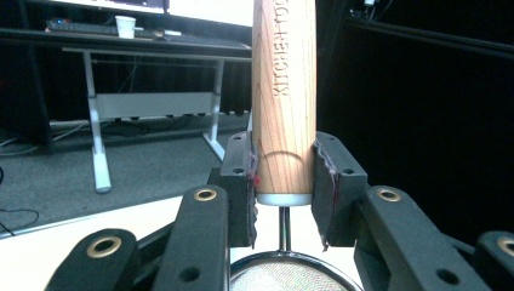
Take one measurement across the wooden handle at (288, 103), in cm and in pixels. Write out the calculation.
Real span ≈ 2.3 cm
Opposite edges: (252, 103), (314, 103)
Span in pixels = 314 − 252 = 62 px
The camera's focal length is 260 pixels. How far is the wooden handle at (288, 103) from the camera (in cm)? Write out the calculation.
Depth = focal length × real span ÷ span in pixels = 260 × 2.3 ÷ 62 = 9.6 cm
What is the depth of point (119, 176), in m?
1.397
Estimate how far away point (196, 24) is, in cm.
166.9
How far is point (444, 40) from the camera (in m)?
1.101
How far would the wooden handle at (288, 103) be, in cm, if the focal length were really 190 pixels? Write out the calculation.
Depth = focal length × real span ÷ span in pixels = 190 × 2.3 ÷ 62 = 7.0 cm
